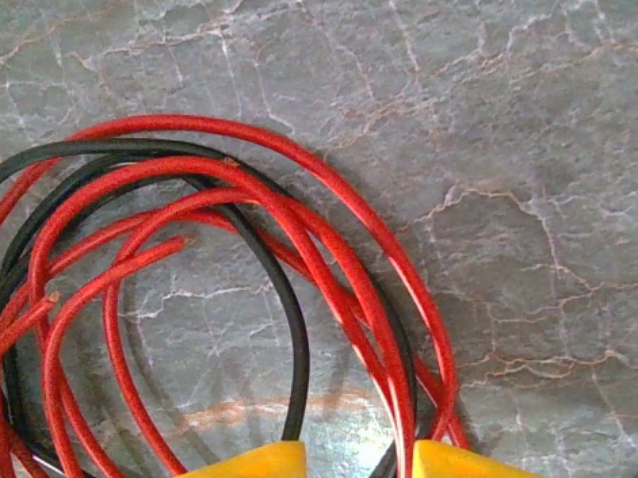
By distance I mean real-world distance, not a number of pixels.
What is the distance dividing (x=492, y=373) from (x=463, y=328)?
11 mm

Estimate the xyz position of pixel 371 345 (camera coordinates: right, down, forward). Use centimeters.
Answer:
(1.1, 2.3, 11.2)

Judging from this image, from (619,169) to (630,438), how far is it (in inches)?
2.10

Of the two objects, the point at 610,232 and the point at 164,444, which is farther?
the point at 164,444

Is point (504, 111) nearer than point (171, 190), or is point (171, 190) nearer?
point (504, 111)

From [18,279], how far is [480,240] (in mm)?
113

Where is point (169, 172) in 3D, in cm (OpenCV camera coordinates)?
(-3.1, -1.4, 11.4)

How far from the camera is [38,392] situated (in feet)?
0.48

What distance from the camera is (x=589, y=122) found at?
0.09 meters

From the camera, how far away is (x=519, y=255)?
101 mm

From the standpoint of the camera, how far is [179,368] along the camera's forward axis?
13.1 centimetres

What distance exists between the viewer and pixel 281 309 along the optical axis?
11.9 centimetres

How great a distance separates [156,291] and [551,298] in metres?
0.09

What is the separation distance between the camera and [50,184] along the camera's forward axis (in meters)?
0.13

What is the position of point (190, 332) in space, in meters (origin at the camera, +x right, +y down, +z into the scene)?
(-0.031, 0.022, 0.128)

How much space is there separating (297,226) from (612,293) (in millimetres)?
62

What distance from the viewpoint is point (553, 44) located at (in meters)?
0.09

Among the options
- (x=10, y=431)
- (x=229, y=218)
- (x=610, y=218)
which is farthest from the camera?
(x=10, y=431)

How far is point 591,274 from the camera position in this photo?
0.319 feet

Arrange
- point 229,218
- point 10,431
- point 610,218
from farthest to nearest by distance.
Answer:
point 10,431
point 229,218
point 610,218

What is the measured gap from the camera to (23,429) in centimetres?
14.6
